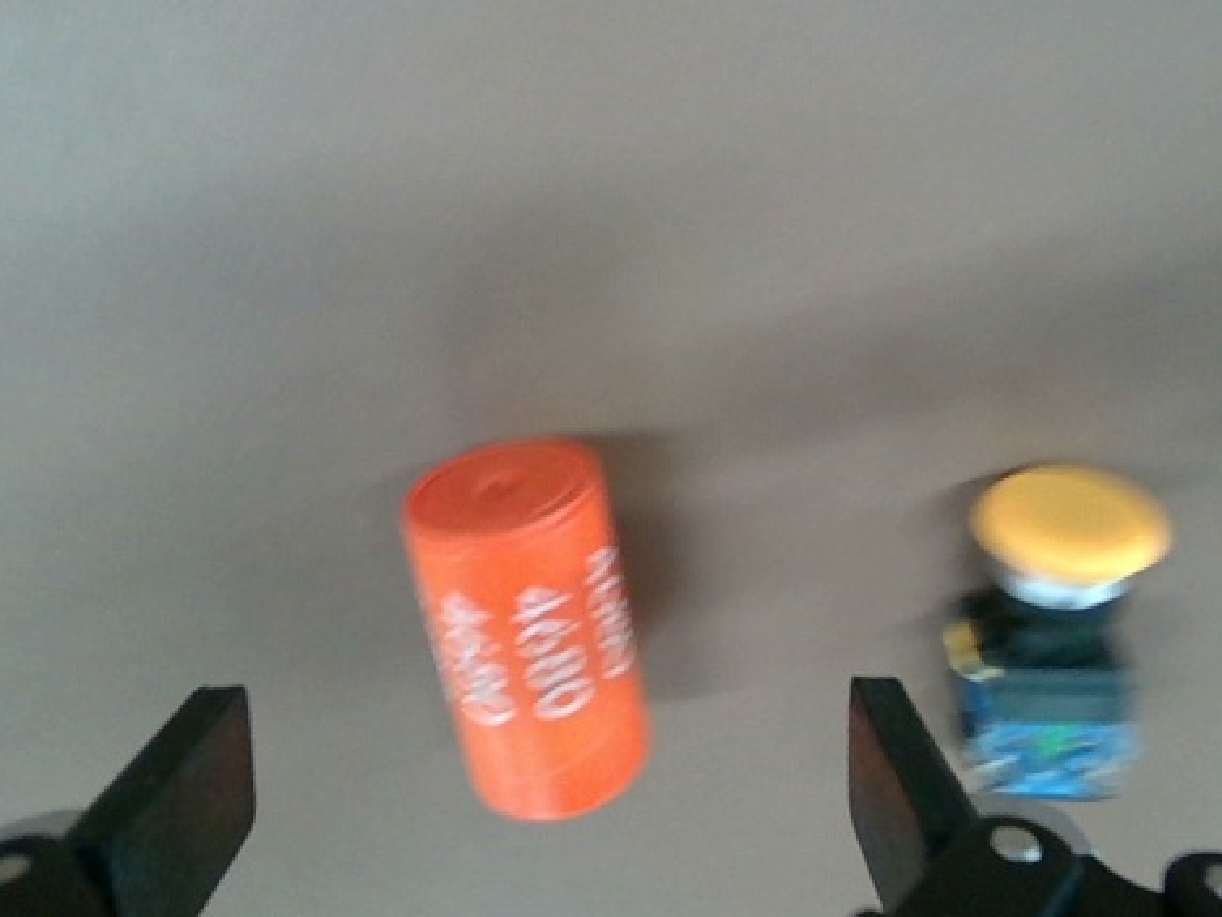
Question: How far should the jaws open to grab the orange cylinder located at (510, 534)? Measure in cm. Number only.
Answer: 4.5

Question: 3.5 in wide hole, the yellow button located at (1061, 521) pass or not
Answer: yes

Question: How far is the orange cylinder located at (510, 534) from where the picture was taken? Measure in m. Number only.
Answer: 0.214

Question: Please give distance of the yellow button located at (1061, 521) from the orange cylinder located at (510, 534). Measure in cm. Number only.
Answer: 12.4

